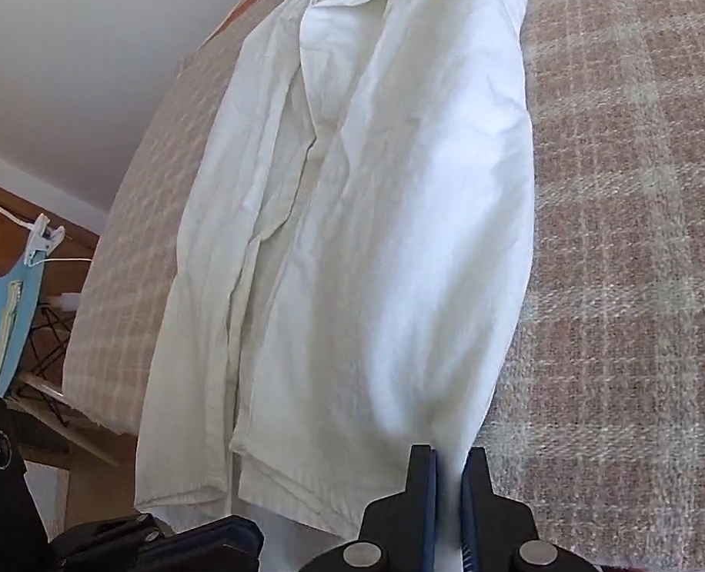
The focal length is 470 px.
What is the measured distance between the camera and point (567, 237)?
14.3 centimetres

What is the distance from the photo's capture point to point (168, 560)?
0.130 meters

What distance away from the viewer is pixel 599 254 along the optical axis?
0.439 feet

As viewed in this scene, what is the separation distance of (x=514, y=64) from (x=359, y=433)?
15.4 centimetres

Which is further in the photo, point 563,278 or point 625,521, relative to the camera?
point 563,278

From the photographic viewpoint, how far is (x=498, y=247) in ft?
0.462

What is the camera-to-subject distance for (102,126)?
1220mm

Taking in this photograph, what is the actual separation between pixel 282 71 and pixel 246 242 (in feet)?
0.436

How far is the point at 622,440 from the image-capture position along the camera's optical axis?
10.9 centimetres

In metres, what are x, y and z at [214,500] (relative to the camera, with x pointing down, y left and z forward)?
(0.103, 0.072, 0.213)

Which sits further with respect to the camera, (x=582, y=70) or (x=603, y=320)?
(x=582, y=70)

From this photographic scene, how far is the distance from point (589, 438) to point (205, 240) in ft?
0.797

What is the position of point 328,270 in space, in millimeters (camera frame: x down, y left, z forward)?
(-6, 9, 171)

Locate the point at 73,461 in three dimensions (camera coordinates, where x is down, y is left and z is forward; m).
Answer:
(0.616, 1.102, 1.508)

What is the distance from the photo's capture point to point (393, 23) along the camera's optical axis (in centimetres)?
20.9

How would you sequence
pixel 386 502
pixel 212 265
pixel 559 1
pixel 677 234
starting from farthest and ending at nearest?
1. pixel 212 265
2. pixel 559 1
3. pixel 677 234
4. pixel 386 502

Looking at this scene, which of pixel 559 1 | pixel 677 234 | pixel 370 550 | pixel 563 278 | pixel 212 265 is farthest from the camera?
pixel 212 265

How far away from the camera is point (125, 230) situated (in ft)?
1.720

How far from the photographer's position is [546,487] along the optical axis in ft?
0.390

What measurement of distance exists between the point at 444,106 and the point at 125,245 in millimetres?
446

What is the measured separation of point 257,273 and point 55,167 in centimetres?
168.1

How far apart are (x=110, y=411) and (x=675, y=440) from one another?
0.412m

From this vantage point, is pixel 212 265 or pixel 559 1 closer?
pixel 559 1
